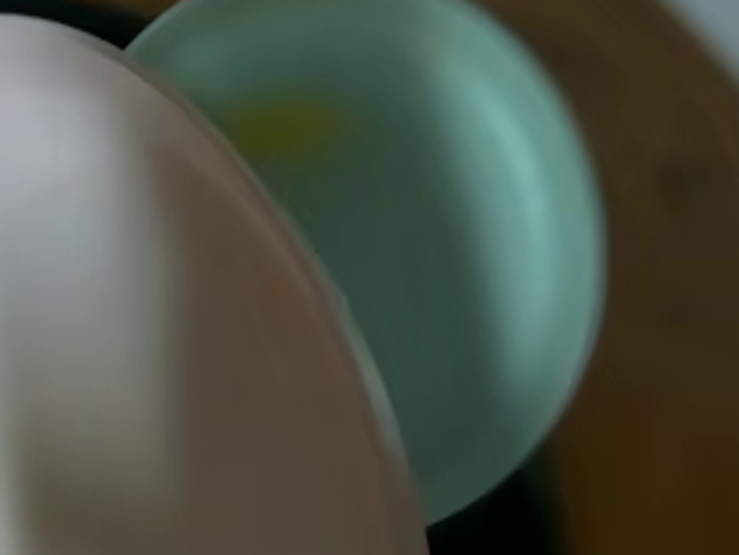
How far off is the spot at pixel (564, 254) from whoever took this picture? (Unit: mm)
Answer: 316
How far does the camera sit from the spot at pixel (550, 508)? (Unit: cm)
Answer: 35.0
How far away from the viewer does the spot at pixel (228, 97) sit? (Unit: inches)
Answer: 11.0
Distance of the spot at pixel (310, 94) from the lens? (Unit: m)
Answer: 0.293
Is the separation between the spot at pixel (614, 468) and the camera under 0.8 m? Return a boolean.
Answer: True
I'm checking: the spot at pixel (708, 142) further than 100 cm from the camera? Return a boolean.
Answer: False
